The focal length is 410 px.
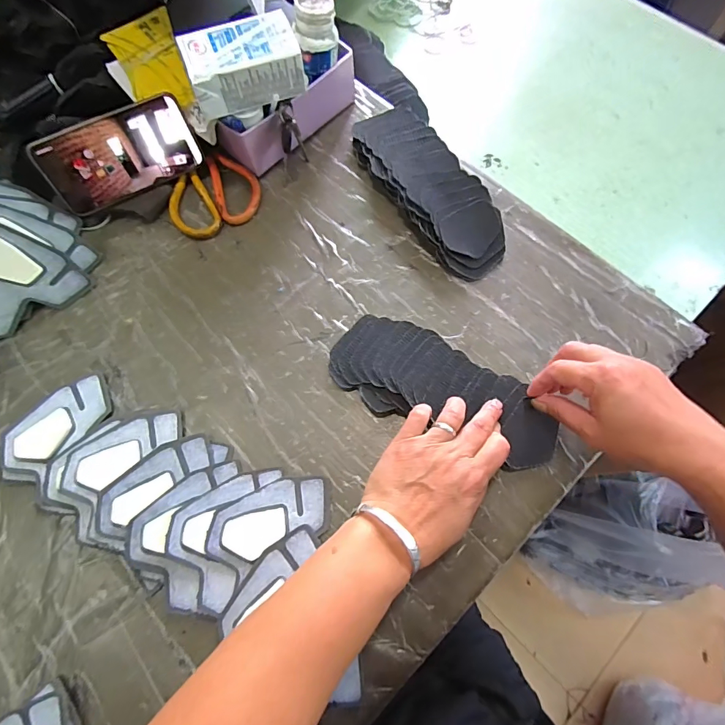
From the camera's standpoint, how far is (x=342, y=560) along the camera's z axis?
26.1 centimetres

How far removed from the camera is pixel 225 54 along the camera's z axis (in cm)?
38.4

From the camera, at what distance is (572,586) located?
0.993m

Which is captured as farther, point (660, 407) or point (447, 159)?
point (447, 159)

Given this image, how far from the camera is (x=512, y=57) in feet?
1.911

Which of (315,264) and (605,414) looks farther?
(315,264)

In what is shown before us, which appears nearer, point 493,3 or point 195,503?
point 195,503

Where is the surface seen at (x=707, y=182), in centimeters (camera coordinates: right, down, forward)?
(44.0, -22.9, 52.0)

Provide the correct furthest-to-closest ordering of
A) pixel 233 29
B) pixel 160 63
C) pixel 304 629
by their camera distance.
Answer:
pixel 160 63 > pixel 233 29 > pixel 304 629

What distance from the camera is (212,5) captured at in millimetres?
419

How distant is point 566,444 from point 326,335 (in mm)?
248

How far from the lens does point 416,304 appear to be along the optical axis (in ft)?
1.394

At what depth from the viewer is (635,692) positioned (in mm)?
907

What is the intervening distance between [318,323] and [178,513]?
0.708 feet

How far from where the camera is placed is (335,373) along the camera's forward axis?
1.302ft

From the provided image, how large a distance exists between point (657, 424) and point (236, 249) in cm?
42.2

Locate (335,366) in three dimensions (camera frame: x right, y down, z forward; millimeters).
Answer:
(-27, 4, 399)

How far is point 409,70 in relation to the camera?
60.6 centimetres

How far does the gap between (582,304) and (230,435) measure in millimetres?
371

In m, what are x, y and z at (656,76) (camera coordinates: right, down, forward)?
(0.411, -0.400, 0.570)

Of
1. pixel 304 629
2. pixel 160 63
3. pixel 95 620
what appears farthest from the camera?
pixel 160 63

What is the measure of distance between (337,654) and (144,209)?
0.475 meters

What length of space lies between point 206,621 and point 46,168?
1.555ft
